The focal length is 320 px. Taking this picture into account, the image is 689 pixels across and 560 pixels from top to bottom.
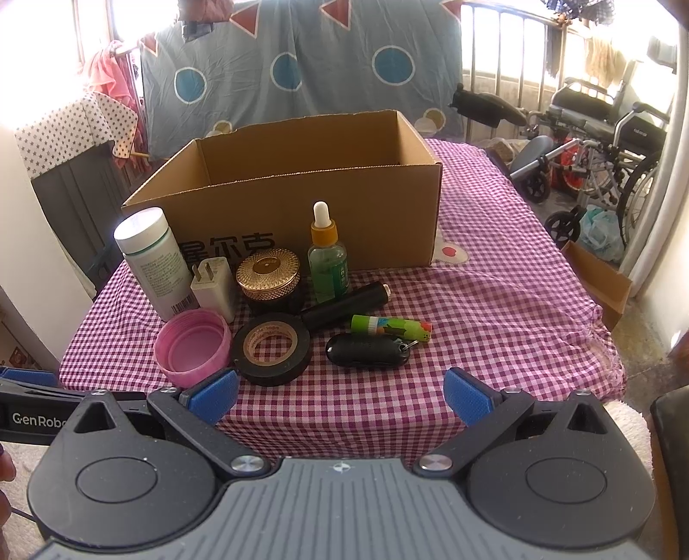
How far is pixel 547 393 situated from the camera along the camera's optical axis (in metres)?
0.204

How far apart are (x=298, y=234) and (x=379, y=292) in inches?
3.58

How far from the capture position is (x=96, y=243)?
1.026 m

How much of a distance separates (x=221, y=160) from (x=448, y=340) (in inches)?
15.91

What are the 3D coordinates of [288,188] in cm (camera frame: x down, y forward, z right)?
(-8.8, 25.6, -4.5)

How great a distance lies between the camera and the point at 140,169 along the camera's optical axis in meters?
1.556

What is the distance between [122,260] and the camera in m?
1.193

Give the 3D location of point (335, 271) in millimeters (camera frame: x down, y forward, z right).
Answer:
(-19, 263, -6)

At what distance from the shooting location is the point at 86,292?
89.6cm

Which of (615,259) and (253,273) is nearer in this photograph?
(253,273)

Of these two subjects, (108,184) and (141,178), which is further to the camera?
(141,178)

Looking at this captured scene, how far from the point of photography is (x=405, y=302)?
11.39 inches

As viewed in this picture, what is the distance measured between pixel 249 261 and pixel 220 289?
1.45 inches

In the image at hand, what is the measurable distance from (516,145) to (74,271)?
202.2 centimetres

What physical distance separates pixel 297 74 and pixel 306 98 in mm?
139

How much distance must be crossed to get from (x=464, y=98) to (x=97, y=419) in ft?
4.448

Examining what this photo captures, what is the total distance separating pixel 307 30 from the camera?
1.157 m

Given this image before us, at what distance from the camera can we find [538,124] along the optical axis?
1106 millimetres

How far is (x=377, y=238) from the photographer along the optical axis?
296mm

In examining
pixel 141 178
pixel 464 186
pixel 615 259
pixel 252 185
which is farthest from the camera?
pixel 141 178

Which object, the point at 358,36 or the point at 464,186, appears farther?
the point at 358,36

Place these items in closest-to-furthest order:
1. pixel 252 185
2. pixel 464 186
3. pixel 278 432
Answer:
pixel 278 432 < pixel 252 185 < pixel 464 186

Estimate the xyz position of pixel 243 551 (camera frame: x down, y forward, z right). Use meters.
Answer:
(0.040, 0.037, -0.016)
